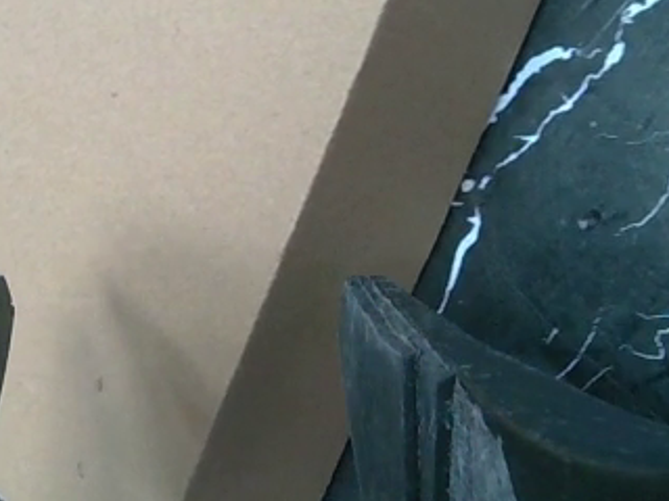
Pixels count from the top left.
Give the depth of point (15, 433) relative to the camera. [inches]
Roughly 7.1 inches
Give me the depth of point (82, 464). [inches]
Roughly 6.7 inches
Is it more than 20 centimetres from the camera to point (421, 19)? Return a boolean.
False
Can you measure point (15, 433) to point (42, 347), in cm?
Roughly 2.2 centimetres
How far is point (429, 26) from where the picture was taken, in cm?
Roughly 15.1 centimetres
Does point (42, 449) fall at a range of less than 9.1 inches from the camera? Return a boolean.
True
